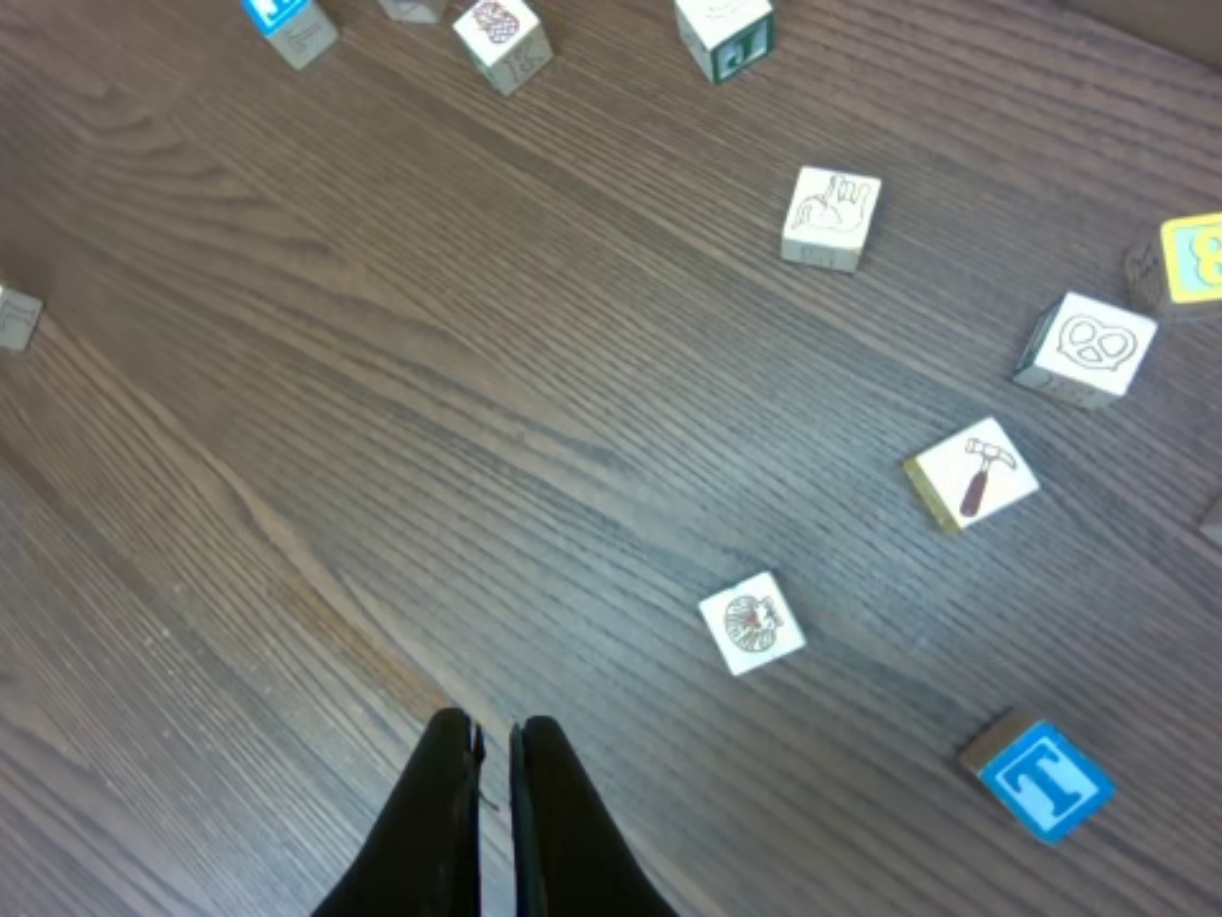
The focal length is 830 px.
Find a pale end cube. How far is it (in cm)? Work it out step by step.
Pixel: (1093, 334)
Opposite edges: (1065, 402), (1104, 305)
Size in pixels = √((1104 − 1065)² + (402 − 305)²) = 105 px
Real size ≈ 3.6 cm
Depth = focal length × real size ÷ size in pixels = 830 × 3.6 ÷ 105 = 28.5 cm
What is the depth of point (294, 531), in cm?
39.7
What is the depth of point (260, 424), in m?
0.410
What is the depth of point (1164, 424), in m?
0.300
